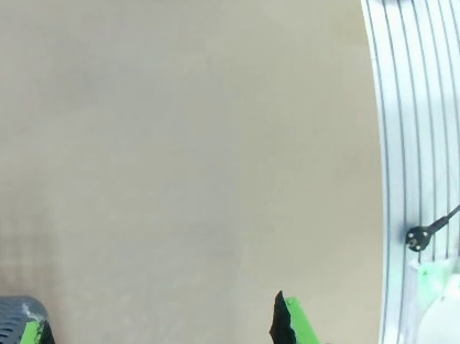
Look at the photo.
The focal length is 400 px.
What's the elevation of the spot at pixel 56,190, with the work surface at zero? Its height is 0.0cm.
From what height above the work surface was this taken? The camera is at 32.2cm.
